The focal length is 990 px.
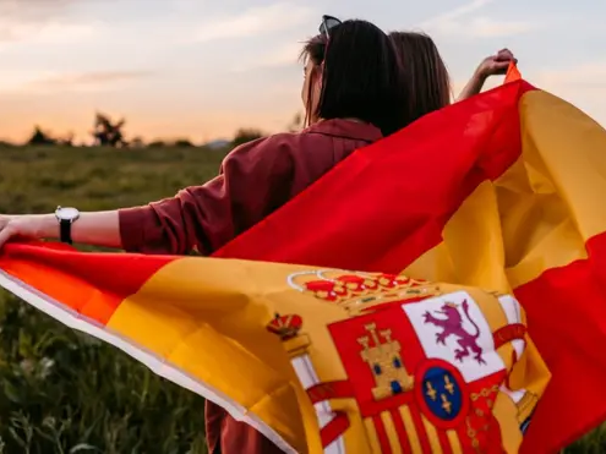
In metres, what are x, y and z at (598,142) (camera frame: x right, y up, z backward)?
(0.86, 0.25, -2.87)

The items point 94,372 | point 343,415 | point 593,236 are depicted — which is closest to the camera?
point 343,415

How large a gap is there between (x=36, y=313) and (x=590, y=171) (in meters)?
3.34

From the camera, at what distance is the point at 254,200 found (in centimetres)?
254

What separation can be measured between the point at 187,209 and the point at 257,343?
45 centimetres

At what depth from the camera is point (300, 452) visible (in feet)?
7.52

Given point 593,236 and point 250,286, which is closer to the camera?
point 250,286

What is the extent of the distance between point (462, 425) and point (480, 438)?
0.20ft

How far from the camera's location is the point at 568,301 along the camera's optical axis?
2.58 m

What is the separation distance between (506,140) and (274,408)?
3.58 ft

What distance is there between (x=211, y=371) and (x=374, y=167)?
0.68 metres

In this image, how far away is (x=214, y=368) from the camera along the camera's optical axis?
2.37m

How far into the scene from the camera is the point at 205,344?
7.78 ft

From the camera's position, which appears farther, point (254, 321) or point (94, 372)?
point (94, 372)

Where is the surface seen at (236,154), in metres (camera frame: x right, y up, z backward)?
(-0.17, 0.19, -2.53)

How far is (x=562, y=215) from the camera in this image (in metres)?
2.77

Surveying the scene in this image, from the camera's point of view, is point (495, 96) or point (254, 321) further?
point (495, 96)

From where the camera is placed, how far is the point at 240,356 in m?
2.35

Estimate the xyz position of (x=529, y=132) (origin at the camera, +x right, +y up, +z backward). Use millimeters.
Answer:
(653, 272, -2828)

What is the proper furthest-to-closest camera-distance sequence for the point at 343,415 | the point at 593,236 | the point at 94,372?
the point at 94,372 → the point at 593,236 → the point at 343,415

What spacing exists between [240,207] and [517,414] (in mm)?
858

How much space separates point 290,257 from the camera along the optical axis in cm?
250

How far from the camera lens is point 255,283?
2.21m
